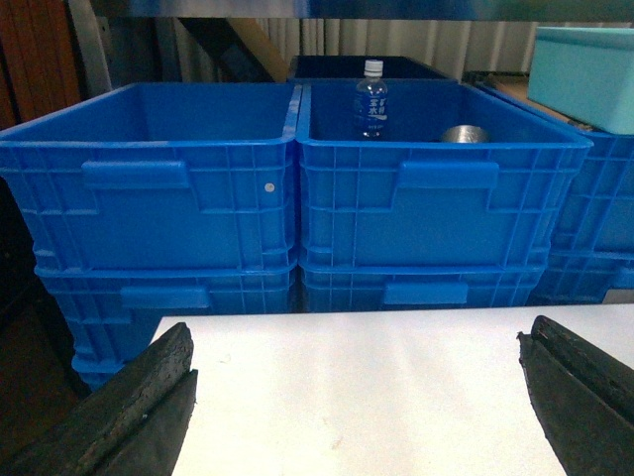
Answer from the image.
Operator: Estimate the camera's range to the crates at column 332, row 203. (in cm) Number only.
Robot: 43.8
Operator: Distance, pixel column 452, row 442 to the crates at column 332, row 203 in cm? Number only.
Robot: 25.7
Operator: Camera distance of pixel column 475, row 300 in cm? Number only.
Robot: 52.0
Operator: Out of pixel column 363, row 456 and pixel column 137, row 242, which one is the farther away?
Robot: pixel column 137, row 242
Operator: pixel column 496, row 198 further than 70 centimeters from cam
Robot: No.
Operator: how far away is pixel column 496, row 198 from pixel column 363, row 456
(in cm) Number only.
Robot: 30.0
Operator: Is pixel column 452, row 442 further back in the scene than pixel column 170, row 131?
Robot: No.
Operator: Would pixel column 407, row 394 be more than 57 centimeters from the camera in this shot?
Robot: No.
